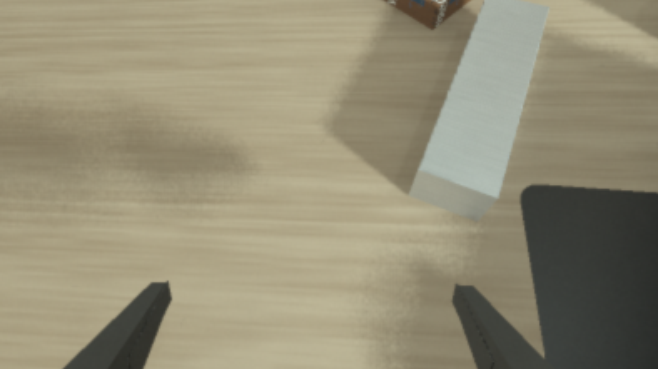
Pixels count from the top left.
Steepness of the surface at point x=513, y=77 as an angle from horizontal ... 0°
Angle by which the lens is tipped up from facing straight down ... 26°
